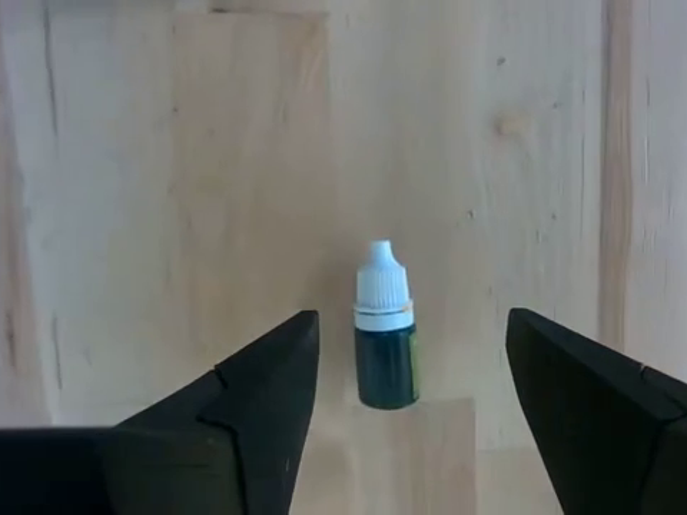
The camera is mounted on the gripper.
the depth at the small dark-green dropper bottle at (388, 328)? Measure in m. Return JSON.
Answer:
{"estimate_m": 0.131}
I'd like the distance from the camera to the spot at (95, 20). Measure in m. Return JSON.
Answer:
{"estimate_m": 0.136}
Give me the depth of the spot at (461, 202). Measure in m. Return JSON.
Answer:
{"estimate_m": 0.146}
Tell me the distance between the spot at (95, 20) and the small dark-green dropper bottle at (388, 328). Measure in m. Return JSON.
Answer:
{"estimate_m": 0.120}
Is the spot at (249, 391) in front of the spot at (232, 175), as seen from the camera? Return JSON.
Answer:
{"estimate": true}
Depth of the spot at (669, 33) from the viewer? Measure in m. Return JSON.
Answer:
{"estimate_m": 0.142}
